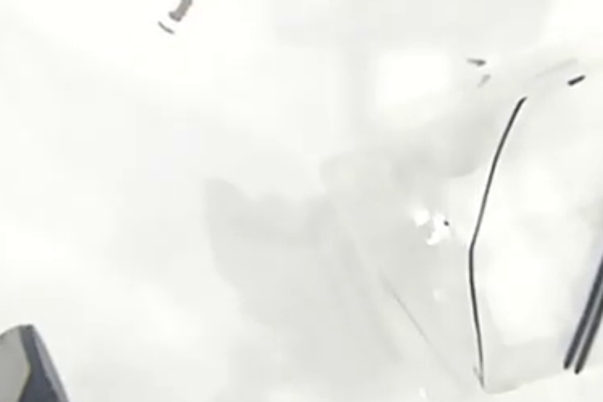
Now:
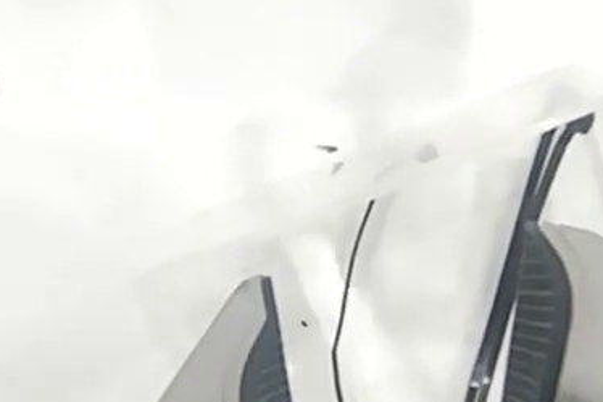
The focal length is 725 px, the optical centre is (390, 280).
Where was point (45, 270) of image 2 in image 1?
[220, 168]
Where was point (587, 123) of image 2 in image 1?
out of view
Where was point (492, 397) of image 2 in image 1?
out of view
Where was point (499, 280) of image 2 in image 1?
out of view
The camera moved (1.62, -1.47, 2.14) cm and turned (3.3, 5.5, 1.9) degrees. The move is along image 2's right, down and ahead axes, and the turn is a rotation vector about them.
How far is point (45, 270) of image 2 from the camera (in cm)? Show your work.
In image 1: (220, 168)
Lens distortion: small
Corrected for the turn = (220, 168) rotated by (-3.3, -5.5, -1.9) degrees = (143, 215)
Disparity in x = 143 - 45 = 98 px
Pixels from centre = 143 - 390 = -247 px
Depth = (focal length * move right - pixels from centre * move ahead) / disparity = (725 * 1.62 - (-247) * 2.14) / 98 = (1174.5 - (-528.58)) / 98 = 1703.08 / 98 = 17.4 cm
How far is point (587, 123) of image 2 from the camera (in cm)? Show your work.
In image 1: out of view, so can't triangulate
Estimated depth: about 15.1 cm
